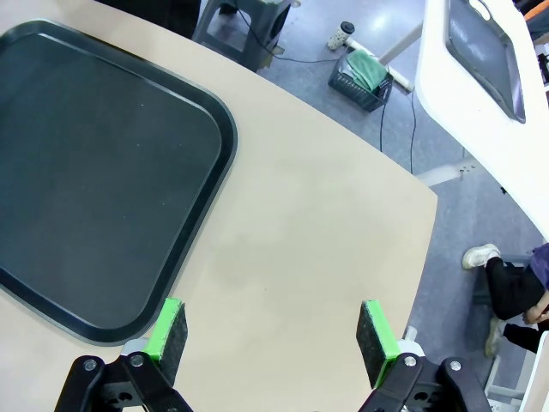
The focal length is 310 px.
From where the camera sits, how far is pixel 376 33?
1.564 meters

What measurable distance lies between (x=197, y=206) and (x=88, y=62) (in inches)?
8.04

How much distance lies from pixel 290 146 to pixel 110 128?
18.7cm

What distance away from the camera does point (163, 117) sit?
28.3 cm

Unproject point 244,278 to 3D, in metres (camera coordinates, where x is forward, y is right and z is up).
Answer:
(0.290, -0.029, -0.062)

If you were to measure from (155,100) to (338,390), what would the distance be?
14.56 inches

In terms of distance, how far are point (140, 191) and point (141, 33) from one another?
0.189 m

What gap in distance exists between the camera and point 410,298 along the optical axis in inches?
13.76

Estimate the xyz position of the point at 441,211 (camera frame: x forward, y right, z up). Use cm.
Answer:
(149.1, 88.5, 0.8)

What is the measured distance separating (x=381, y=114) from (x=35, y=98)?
1527mm

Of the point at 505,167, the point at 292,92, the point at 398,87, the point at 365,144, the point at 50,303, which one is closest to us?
the point at 50,303

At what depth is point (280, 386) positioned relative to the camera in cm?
28.7

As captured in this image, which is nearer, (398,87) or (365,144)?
(365,144)

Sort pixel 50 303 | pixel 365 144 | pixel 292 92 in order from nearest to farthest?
pixel 50 303
pixel 365 144
pixel 292 92

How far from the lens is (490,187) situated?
66.33 inches

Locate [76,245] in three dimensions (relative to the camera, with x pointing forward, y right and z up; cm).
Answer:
(24.1, -18.1, -2.9)

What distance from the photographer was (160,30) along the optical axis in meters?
0.295

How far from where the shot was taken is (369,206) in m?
0.346

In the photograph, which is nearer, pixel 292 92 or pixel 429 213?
pixel 429 213

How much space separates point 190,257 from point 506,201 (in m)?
2.245

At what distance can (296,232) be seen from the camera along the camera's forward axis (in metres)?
0.313

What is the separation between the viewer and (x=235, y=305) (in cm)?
28.4
